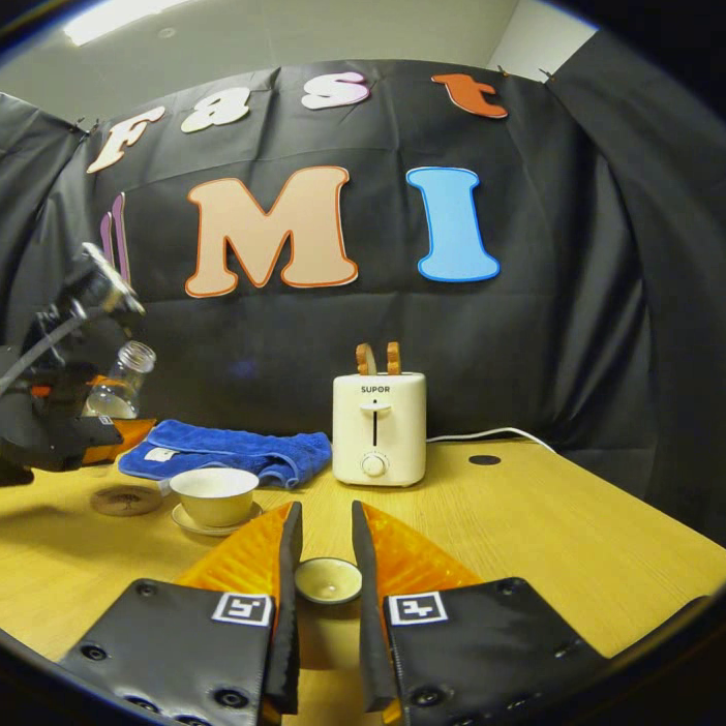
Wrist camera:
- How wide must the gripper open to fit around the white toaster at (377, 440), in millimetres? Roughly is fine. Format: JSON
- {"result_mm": 122}
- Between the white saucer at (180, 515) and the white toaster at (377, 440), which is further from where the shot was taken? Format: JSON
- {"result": "white toaster"}
